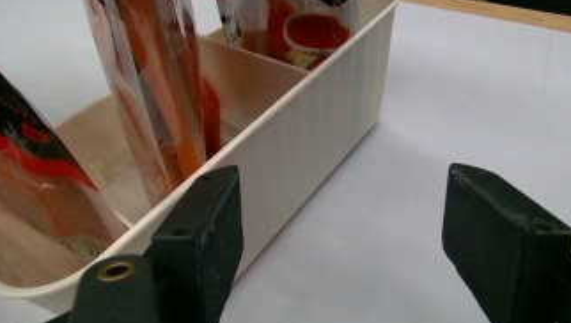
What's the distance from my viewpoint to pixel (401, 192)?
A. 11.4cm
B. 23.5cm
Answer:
B.
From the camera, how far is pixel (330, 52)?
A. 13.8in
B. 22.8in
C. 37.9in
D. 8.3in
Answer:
D.
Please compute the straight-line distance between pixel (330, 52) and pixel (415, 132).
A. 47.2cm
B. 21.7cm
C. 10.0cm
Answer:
C.
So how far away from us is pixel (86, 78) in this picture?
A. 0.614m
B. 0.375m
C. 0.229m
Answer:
B.
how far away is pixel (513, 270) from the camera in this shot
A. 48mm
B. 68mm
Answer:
B.
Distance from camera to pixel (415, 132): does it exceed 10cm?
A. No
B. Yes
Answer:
B.
